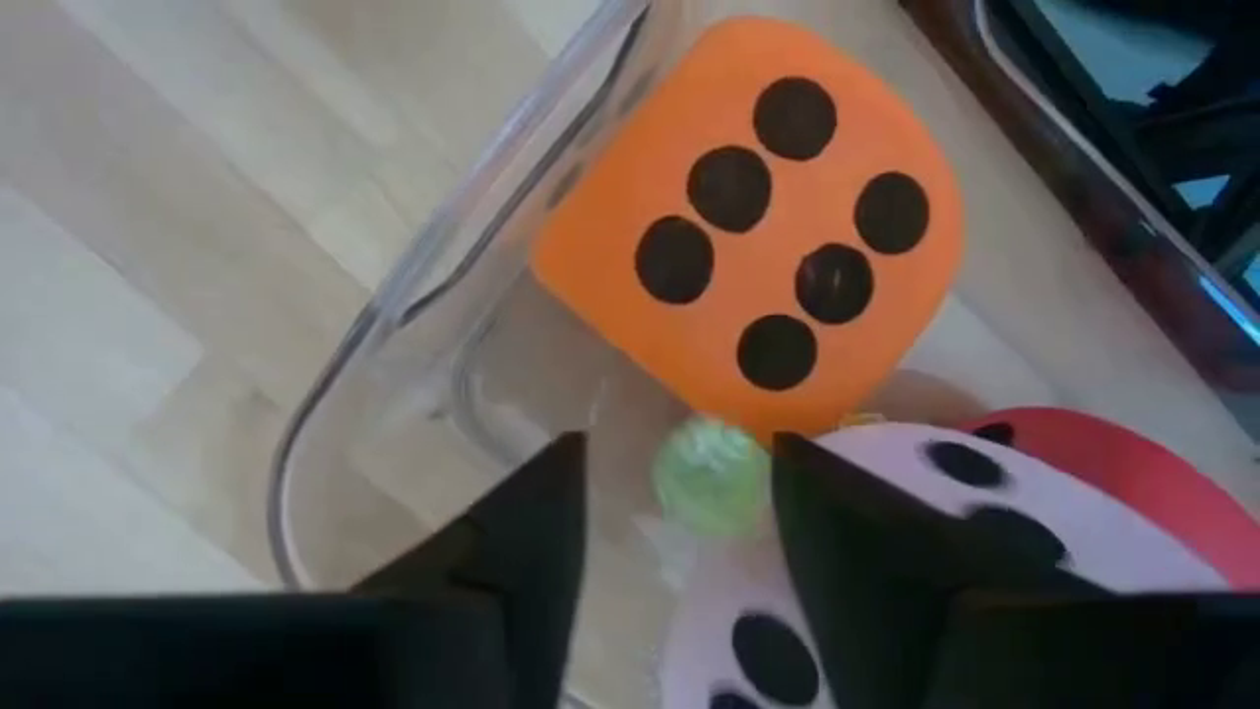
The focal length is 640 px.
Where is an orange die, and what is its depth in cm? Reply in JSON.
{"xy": [751, 247], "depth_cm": 13.3}
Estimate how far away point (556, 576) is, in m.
0.077
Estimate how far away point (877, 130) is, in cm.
13.3
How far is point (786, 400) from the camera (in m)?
0.137
